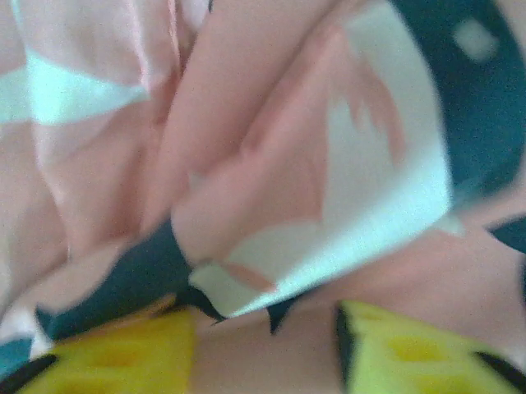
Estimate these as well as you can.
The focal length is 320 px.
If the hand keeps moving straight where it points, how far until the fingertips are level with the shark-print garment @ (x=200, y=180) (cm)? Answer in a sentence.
Measured along the approach axis, the fingertips are short of the shark-print garment @ (x=200, y=180) by 1.3 cm.
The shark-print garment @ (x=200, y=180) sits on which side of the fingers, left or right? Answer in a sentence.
In the photo, the shark-print garment @ (x=200, y=180) is found to the left of the gripper.
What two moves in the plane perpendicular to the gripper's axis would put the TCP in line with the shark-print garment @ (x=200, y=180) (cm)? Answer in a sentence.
The sideways and vertical offset from the gripper's axis to the shark-print garment @ (x=200, y=180) is 1.8 cm to the left and 3.8 cm up.
